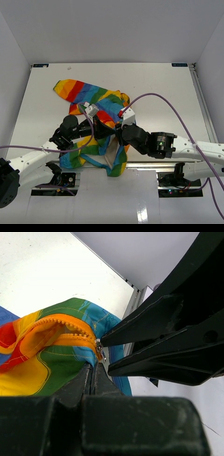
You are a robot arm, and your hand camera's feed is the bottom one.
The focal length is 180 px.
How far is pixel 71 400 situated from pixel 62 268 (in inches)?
18.46

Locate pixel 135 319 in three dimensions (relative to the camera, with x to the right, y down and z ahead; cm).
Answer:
(1.8, -1.9, 14.6)

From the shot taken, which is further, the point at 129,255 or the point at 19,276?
the point at 129,255

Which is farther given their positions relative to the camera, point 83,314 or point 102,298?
point 102,298

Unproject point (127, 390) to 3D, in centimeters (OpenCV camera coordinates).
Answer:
(1.6, 4.9, 19.6)

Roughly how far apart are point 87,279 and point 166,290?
418mm

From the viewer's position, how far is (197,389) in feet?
1.993

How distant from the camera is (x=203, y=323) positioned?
0.374 ft

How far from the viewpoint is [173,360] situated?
141 millimetres

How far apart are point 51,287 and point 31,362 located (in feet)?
0.950

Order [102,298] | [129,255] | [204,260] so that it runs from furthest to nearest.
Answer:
1. [129,255]
2. [102,298]
3. [204,260]

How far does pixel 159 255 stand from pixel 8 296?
0.510 m

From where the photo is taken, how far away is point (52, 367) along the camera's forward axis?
0.158 meters

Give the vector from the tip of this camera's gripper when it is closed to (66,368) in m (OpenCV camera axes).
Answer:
(-0.024, 0.002, 0.002)

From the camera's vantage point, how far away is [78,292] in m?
0.463

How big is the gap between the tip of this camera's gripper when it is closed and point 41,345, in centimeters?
5.4

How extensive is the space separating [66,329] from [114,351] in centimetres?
5.7

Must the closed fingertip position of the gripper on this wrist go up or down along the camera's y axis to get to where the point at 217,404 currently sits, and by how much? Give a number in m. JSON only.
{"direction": "down", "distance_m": 0.191}

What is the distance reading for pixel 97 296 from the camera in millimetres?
505

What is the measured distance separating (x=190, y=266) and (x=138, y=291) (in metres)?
0.600

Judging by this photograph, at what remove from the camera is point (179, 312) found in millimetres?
149

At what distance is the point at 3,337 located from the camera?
0.876 ft

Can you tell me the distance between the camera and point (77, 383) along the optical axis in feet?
0.318

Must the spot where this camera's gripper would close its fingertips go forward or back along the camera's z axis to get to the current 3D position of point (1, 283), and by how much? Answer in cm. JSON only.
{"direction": "forward", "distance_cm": 19.0}

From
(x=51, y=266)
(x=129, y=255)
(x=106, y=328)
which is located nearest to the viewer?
(x=106, y=328)

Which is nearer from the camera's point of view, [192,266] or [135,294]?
[192,266]

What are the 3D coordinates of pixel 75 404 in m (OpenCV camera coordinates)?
(-0.013, 0.022, 0.066)
